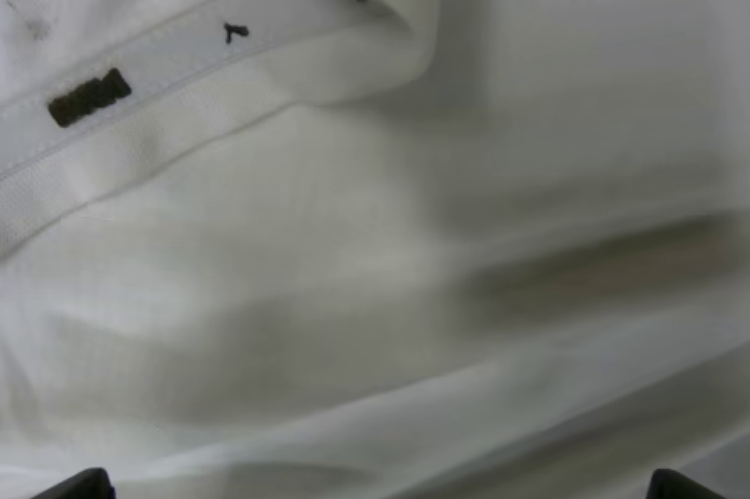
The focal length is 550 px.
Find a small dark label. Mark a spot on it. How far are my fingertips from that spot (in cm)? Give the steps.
Where the fingertips would meet: at (378, 497), depth ≈ 9.5 cm
Small dark label: at (89, 96), depth ≈ 9.8 cm
Ahead = object depth - fingertip depth = 9.8 - 9.5 = 0.3 cm
Right of the fingertips ≈ -5.2 cm
Down from the fingertips ≈ -7.1 cm
Total distance = sqrt(ahead^2 + right^2 + down^2) = sqrt(0.3^2 + (-5.2)^2 + (-7.1)^2) = 8.8 cm
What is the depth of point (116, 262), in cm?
11.3
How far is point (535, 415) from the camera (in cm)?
14.7
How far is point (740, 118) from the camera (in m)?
0.12
